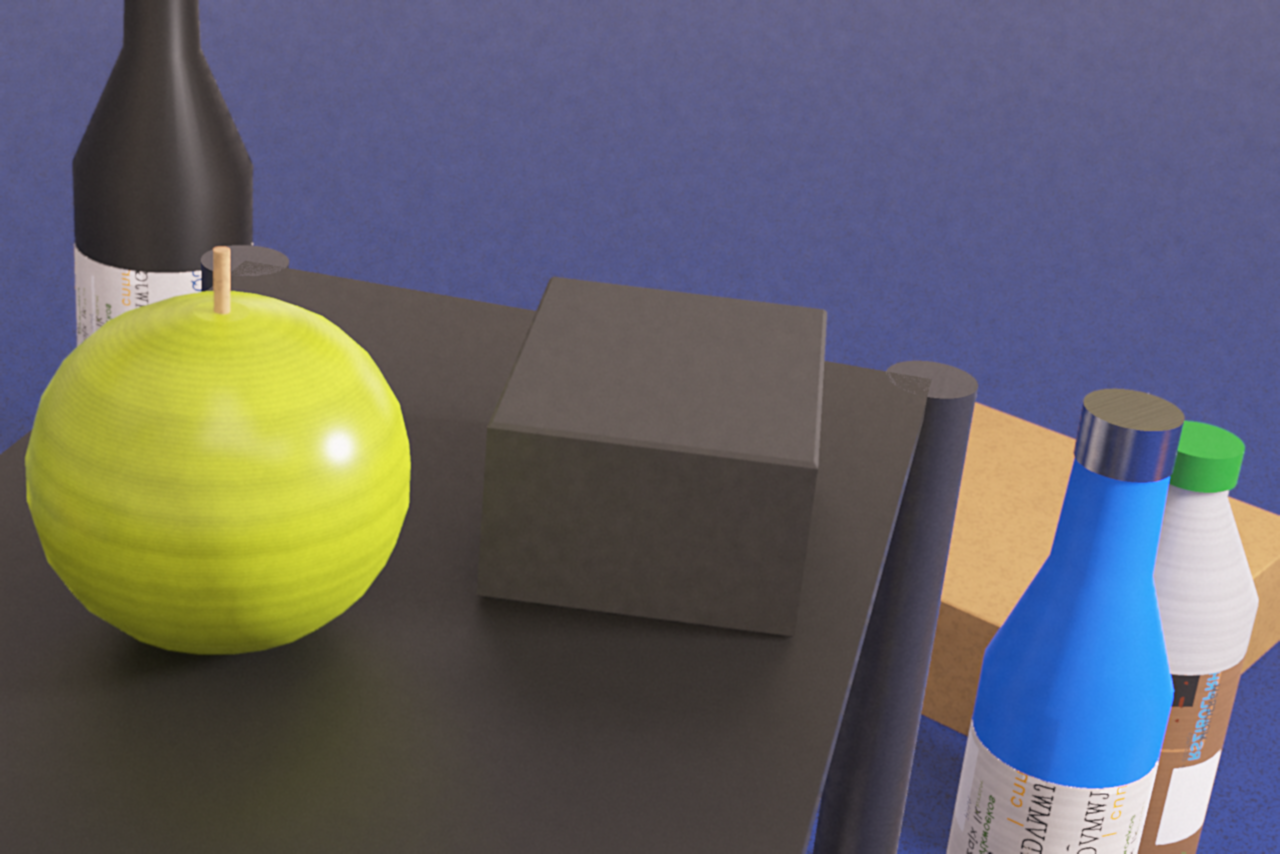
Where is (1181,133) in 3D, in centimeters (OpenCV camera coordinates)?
(47.0, -25.5, 174.8)

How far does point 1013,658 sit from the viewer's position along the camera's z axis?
62.7 cm

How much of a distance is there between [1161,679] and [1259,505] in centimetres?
49.4

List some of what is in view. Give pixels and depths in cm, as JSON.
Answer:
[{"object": "box", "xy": [656, 457], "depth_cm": 33.3}]

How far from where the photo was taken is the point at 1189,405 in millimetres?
1202

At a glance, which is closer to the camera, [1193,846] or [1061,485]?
[1193,846]

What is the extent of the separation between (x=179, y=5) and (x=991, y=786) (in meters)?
0.455

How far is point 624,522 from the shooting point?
1.112ft

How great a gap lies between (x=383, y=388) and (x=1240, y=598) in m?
0.458

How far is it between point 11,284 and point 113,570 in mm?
966

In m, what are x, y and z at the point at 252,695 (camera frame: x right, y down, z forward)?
(-0.061, 0.042, 0.315)

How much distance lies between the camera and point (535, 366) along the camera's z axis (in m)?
0.357

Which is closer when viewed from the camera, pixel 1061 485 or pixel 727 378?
pixel 727 378

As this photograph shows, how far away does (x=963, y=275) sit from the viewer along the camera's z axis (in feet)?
4.504

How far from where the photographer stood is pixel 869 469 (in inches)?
16.09

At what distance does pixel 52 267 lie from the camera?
124.1 centimetres

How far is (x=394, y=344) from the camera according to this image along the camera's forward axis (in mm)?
445
